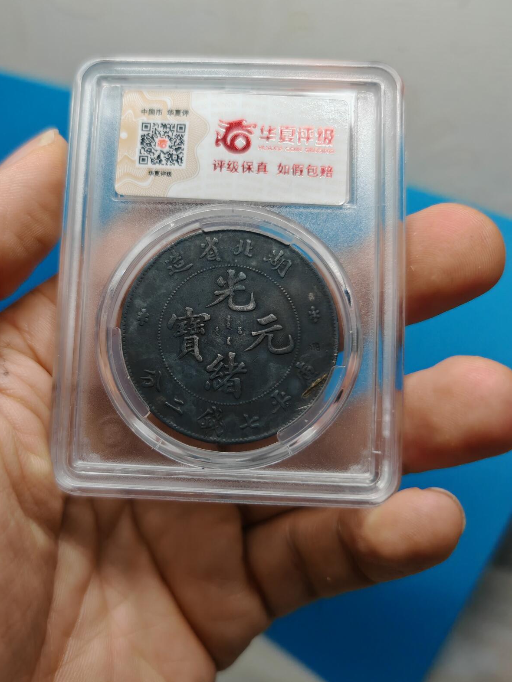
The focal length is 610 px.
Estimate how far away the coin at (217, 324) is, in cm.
11.1
